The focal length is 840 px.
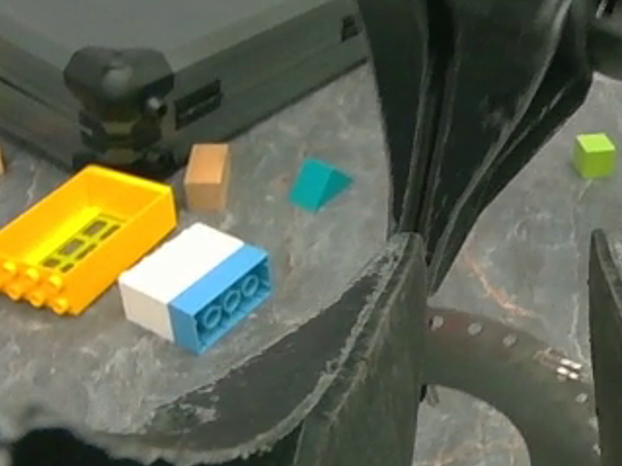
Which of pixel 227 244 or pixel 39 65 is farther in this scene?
pixel 39 65

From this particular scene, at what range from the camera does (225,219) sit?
620mm

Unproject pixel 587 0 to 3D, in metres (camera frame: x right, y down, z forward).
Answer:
(0.059, -0.050, 0.172)

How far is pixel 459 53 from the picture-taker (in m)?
0.176

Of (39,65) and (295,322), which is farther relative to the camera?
(39,65)

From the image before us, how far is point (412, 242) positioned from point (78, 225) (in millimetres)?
495

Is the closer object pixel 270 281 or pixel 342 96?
pixel 270 281

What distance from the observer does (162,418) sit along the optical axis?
3.25 inches

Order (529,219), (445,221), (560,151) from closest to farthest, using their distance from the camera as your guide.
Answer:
(445,221) → (529,219) → (560,151)

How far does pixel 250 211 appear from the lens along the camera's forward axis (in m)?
0.624

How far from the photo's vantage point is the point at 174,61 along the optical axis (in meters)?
0.614

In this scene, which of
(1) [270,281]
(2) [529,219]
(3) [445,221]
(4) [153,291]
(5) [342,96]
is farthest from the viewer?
(5) [342,96]

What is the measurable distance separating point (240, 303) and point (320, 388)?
452mm

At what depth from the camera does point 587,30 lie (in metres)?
0.186

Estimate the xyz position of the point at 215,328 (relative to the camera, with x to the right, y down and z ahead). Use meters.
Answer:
(-0.052, 0.054, 0.525)

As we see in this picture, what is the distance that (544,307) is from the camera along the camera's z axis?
20.69 inches

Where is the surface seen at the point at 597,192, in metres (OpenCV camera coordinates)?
(0.217, -0.029, 0.619)

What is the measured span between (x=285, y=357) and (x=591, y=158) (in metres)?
0.580

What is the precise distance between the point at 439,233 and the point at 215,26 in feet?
1.543

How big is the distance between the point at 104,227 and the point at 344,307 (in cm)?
51.5

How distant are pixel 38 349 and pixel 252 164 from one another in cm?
21.2

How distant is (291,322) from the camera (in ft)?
1.744

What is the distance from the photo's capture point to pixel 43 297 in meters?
0.548
